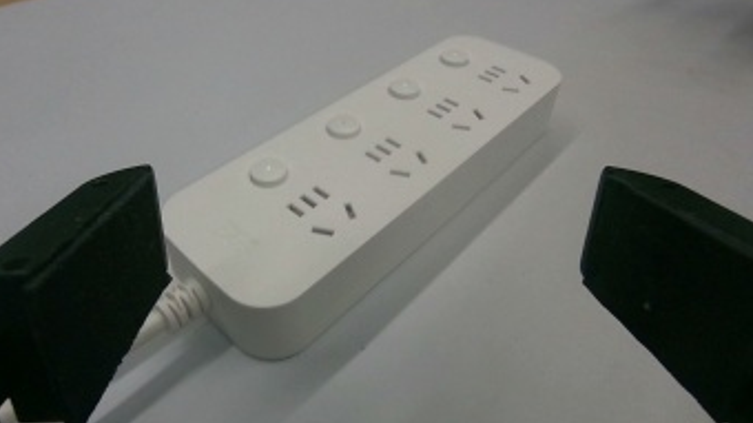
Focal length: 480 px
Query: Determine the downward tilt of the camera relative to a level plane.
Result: 44 degrees
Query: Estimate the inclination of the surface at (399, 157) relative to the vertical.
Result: 89 degrees
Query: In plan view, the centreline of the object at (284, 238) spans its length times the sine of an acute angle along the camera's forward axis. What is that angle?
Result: 48 degrees
